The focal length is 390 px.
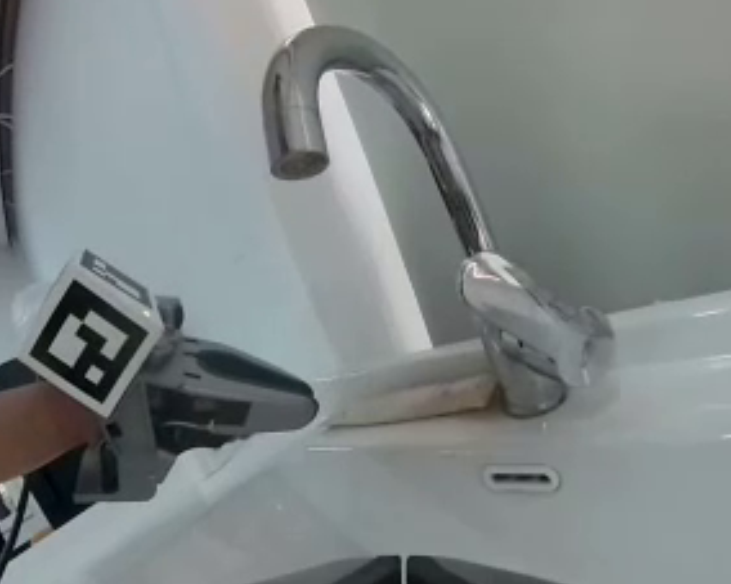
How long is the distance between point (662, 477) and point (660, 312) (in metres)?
0.13

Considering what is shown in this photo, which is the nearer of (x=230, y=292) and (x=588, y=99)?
(x=588, y=99)

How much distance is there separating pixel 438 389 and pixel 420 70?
0.38 meters

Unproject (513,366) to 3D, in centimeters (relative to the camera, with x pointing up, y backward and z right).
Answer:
(-4.9, -24.7, 10.0)

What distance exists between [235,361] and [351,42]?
8.86 inches

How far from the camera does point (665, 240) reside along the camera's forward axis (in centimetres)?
32.6

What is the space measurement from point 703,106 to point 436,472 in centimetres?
40.8

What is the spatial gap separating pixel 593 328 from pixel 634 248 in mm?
231

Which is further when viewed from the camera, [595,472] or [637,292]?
[637,292]

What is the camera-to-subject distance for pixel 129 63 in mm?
618

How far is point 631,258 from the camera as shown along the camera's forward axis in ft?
1.15

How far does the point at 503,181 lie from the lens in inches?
16.77

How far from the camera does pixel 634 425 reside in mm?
184

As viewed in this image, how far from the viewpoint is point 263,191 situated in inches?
18.47

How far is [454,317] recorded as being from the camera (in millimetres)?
515

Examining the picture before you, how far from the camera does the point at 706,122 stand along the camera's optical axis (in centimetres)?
27.6

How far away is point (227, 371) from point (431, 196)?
33.9cm

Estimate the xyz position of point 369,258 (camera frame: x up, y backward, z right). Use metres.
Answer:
(0.047, -0.544, 0.005)

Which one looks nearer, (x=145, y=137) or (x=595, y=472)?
(x=595, y=472)

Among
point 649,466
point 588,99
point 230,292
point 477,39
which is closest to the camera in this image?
point 649,466

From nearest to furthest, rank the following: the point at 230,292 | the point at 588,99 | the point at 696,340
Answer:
the point at 696,340, the point at 588,99, the point at 230,292

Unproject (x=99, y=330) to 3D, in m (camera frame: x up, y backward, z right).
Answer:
(-0.017, -0.196, -0.147)

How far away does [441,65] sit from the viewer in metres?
0.44
